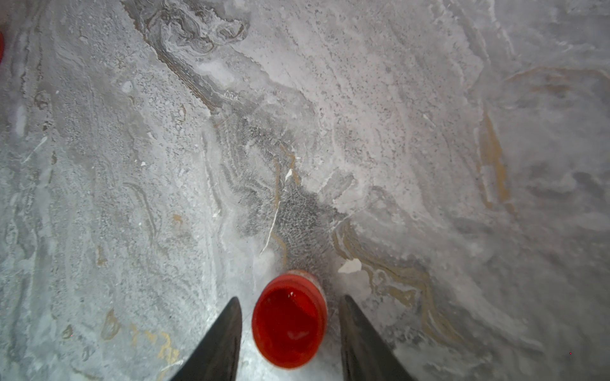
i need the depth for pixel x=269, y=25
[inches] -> I'd estimate 6.5 in.
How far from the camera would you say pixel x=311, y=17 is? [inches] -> It's 6.3 in away.
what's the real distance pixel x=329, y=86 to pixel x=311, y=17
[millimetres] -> The distance is about 58 mm.
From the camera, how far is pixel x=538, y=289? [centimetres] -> The camera is 10.1 cm from pixel x=538, y=289.
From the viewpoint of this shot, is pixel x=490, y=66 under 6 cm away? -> no
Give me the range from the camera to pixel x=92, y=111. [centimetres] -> Its depth is about 18.3 cm.
